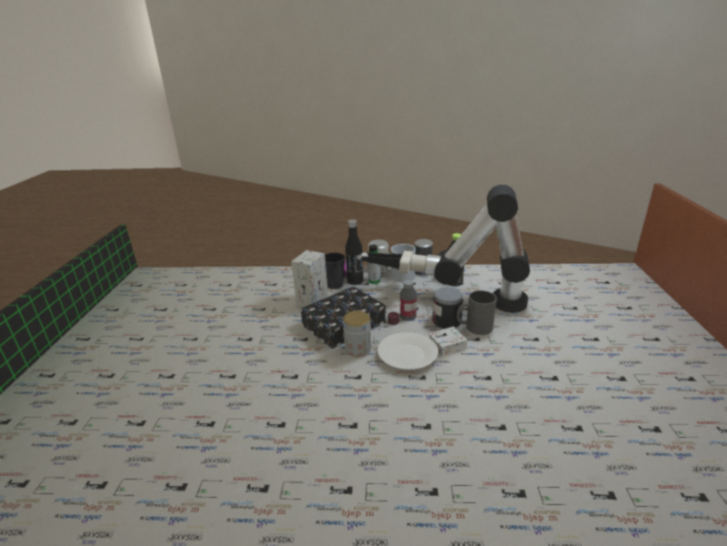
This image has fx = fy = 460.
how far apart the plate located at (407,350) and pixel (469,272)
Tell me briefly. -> Approximately 0.53m.
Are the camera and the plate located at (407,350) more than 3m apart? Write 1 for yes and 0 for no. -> 0
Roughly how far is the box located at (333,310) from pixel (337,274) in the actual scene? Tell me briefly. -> It comes to 0.24m.
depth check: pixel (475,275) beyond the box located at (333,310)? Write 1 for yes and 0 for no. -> 1
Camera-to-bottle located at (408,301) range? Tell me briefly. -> Looks like 1.39m.
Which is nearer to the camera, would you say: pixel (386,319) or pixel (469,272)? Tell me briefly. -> Closer: pixel (386,319)
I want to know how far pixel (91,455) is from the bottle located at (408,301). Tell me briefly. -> About 0.88m apart.
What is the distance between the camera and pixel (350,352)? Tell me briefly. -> The camera is 1.26m from pixel (350,352).
